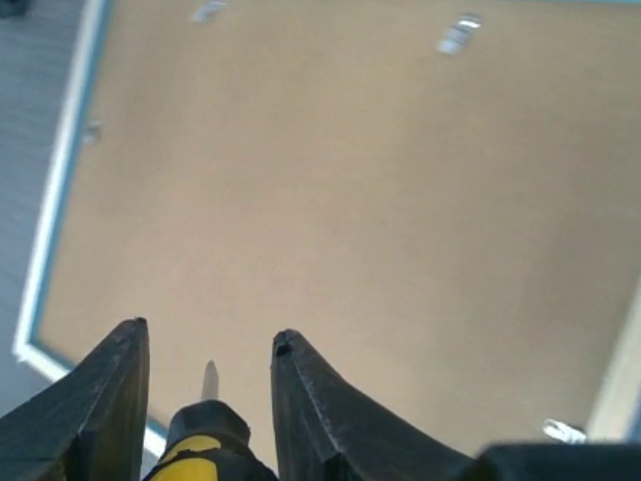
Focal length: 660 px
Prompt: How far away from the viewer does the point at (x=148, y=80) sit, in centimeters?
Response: I'd estimate 47.8 cm.

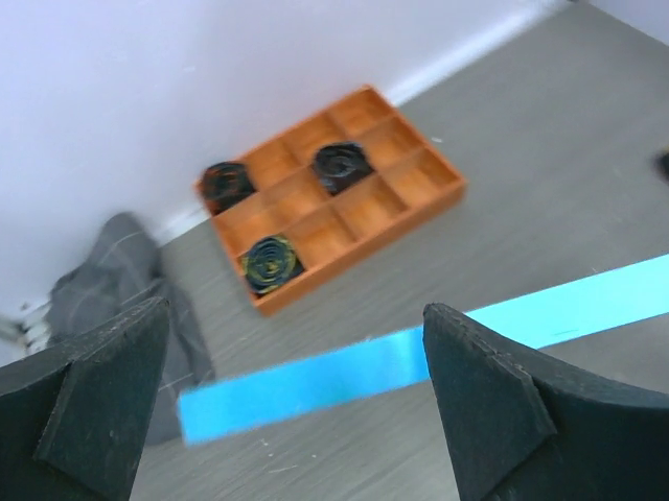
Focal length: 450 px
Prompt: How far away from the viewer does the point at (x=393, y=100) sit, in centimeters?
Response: I'd estimate 81.4 cm.

